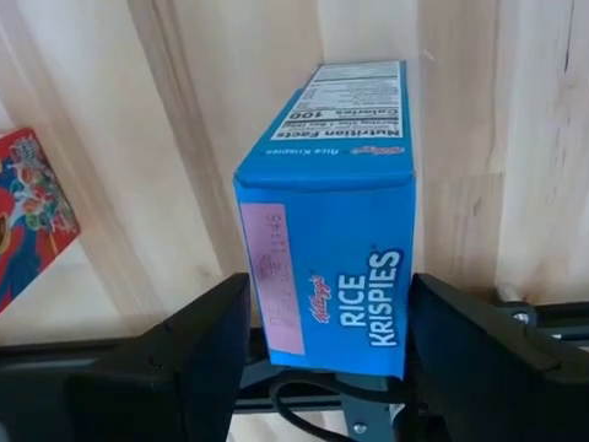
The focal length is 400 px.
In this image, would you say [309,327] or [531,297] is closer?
[309,327]

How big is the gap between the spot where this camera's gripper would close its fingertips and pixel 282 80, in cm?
10.2

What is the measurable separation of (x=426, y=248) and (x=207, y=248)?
0.386 ft

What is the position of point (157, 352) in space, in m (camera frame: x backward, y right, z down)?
(-0.063, -0.022, 0.021)

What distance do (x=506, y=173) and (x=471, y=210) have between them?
0.023 m

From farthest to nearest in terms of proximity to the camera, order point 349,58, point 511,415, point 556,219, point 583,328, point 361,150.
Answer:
point 583,328 > point 556,219 > point 349,58 > point 361,150 > point 511,415

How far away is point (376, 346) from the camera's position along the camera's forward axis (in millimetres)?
103

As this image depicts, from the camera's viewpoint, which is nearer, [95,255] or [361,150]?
[361,150]

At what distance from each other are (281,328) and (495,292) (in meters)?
0.169

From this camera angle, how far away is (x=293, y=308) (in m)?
0.101

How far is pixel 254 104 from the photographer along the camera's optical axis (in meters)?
0.176

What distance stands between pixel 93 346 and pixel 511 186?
0.265 metres

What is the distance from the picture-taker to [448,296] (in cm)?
8.9

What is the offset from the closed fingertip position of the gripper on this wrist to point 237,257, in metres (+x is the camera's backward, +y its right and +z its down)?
(-0.110, -0.042, 0.001)

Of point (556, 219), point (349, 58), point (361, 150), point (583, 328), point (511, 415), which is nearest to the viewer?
point (511, 415)

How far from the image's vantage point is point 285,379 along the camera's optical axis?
249 millimetres

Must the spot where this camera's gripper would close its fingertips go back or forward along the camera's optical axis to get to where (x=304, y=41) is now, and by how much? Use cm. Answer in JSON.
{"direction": "forward", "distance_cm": 5.2}

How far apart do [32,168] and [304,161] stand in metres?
0.171

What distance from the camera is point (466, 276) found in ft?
0.720

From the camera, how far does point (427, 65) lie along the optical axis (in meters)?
0.163

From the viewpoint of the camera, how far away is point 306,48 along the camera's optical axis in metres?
0.163

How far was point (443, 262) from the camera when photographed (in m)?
0.216

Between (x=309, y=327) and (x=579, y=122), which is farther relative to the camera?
(x=579, y=122)

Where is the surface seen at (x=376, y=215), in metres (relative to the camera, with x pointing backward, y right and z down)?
(-0.084, 0.017, -0.001)

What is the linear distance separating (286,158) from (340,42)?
0.094m

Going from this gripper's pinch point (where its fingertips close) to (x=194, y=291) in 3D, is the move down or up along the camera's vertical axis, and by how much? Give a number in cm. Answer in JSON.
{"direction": "down", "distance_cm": 2.2}

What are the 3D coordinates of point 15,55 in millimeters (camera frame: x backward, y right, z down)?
(-171, -121, -72)
